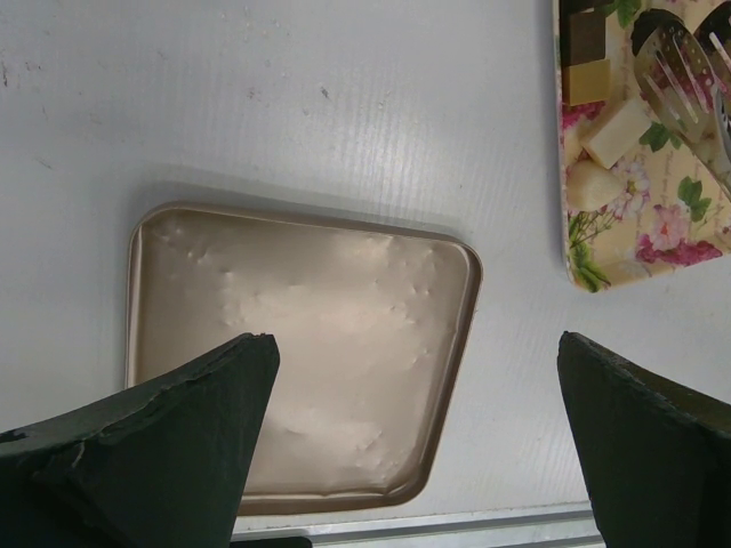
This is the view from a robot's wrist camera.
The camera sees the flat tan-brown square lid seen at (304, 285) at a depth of 27.6 centimetres.
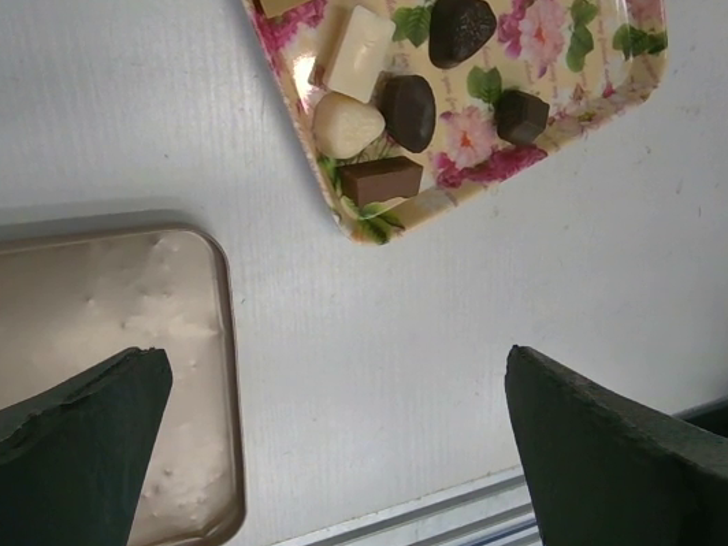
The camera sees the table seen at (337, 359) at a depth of 33.0 centimetres.
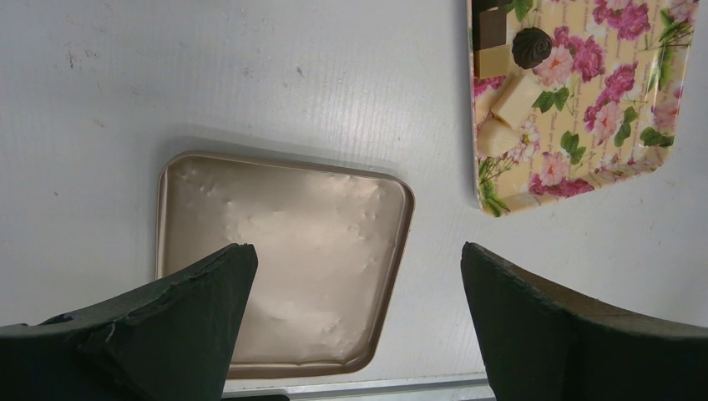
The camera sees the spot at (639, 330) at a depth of 6.0 centimetres.
